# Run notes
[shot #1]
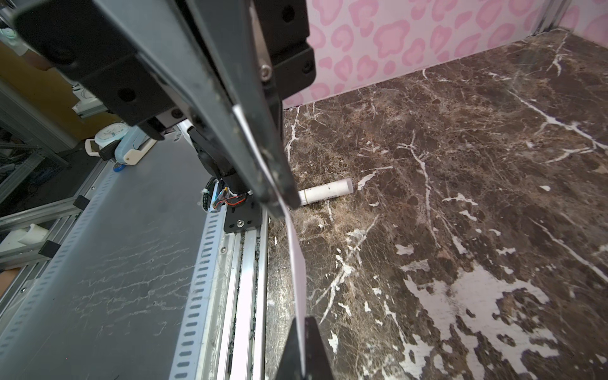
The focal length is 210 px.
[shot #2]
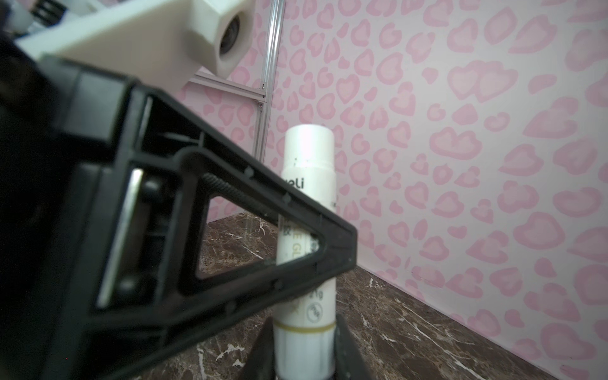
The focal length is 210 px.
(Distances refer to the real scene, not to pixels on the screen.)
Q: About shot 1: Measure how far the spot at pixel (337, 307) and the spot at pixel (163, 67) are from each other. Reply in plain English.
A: The distance of the spot at pixel (337, 307) from the spot at pixel (163, 67) is about 29.2cm.
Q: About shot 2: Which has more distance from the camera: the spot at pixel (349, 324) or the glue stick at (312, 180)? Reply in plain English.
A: When the glue stick at (312, 180) and the spot at pixel (349, 324) are compared by camera distance, the farther is the spot at pixel (349, 324).
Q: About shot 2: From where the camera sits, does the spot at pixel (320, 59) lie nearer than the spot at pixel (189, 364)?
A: nope
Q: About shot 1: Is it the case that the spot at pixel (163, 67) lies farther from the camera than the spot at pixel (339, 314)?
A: nope
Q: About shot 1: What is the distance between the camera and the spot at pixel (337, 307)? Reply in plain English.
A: The depth of the spot at pixel (337, 307) is 27.7cm.
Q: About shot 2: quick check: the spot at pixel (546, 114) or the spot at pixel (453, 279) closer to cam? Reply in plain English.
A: Between the spot at pixel (546, 114) and the spot at pixel (453, 279), the one more in the foreground is the spot at pixel (546, 114).
